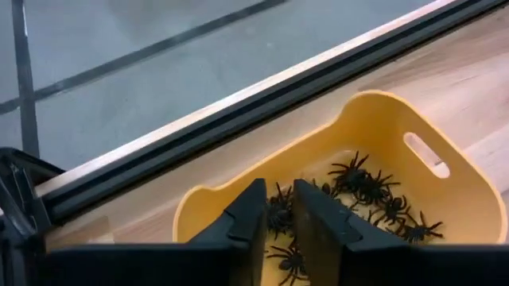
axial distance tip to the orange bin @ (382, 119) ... 7 cm
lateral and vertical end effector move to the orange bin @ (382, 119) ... Right: 7 cm, up: 1 cm
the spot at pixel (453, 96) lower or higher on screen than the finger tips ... Higher
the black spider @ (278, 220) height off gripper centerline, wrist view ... Down: 5 cm
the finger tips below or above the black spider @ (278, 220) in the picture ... Above
